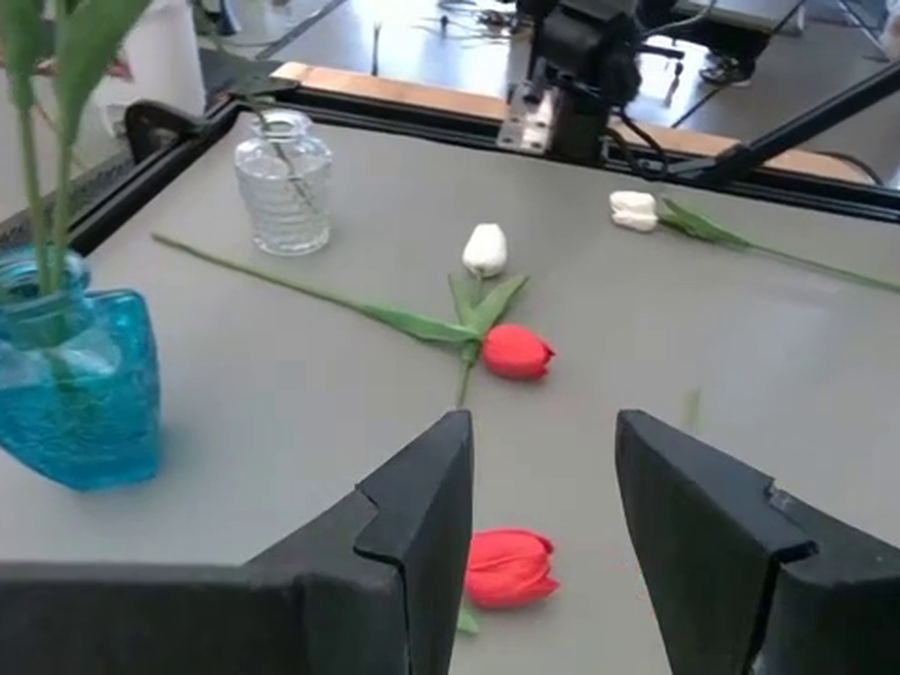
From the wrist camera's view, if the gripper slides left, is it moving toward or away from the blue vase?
toward
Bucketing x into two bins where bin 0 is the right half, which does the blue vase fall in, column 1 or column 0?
column 1
